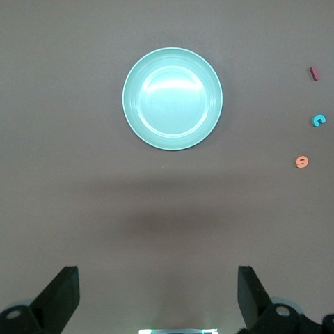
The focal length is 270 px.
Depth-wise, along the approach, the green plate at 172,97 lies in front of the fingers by 397 millimetres.
